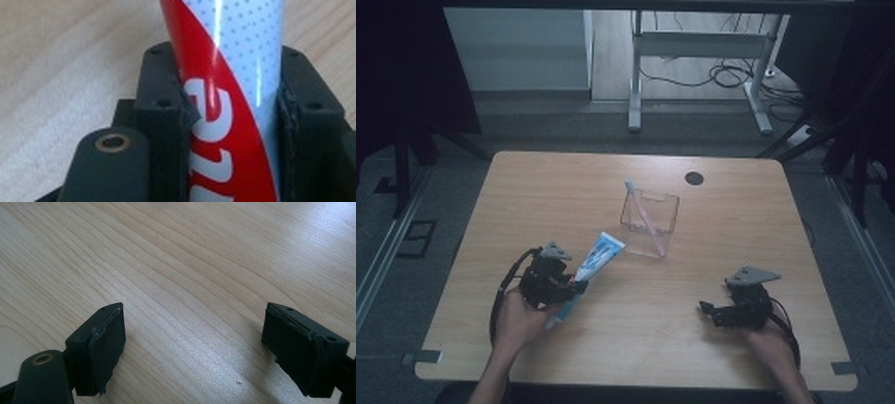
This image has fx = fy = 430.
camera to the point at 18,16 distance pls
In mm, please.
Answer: 168 mm.
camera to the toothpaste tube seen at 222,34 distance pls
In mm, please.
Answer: 82 mm.
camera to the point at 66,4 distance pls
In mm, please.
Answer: 172 mm.
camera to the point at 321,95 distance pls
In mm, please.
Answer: 85 mm.
